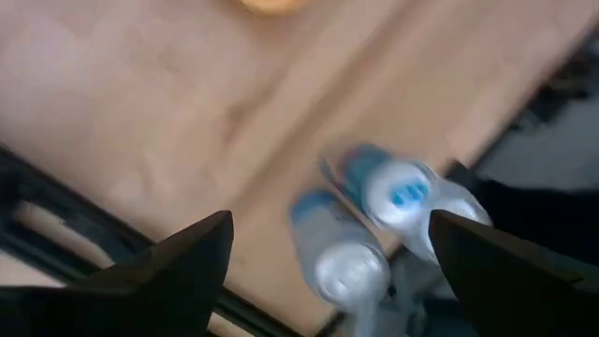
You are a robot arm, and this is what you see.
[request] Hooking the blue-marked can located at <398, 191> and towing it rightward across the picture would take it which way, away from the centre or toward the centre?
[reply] away from the centre
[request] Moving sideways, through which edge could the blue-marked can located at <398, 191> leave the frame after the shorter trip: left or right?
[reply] right
